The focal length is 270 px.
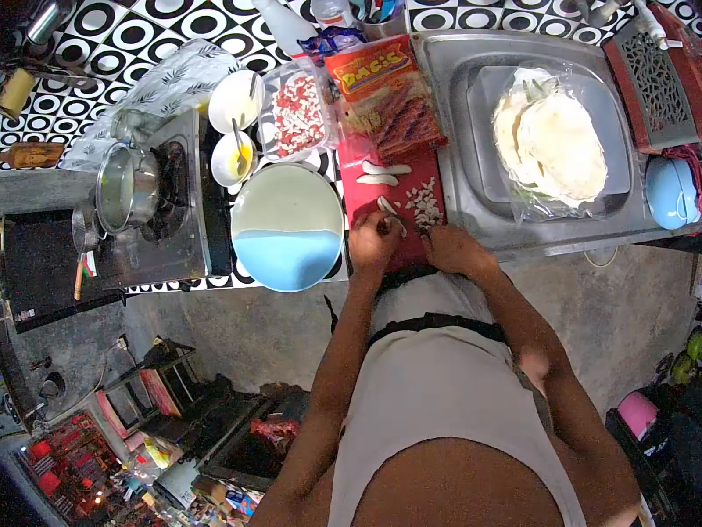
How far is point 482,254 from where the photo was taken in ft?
1.14

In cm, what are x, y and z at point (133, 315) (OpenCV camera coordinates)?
(-174.0, 42.6, 160.1)

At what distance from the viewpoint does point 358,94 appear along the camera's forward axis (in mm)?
400

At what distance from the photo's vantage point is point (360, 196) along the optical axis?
0.50 metres

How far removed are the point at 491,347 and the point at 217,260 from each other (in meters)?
0.60

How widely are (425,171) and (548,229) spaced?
269 millimetres

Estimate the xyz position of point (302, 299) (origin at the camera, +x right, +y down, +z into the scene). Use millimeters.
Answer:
(-273, 201, 1495)

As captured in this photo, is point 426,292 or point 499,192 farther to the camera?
point 499,192

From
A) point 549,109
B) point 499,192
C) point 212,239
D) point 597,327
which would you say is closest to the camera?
point 549,109

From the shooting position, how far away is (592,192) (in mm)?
326

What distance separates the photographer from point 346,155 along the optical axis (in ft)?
1.58

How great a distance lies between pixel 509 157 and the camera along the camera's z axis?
367mm

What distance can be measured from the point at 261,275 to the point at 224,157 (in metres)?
0.28

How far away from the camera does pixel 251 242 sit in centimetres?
56.9

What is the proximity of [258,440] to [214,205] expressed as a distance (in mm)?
1215

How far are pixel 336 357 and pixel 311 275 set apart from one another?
198 mm

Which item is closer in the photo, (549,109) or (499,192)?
(549,109)

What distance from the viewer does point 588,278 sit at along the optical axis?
3.389 ft

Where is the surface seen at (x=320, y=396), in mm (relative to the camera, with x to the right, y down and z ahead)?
(-47, 200, 370)

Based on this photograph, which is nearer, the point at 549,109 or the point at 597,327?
the point at 549,109

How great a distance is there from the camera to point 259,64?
0.47 m

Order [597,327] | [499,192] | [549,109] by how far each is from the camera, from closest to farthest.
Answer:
[549,109] < [499,192] < [597,327]

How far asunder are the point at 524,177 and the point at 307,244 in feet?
1.40
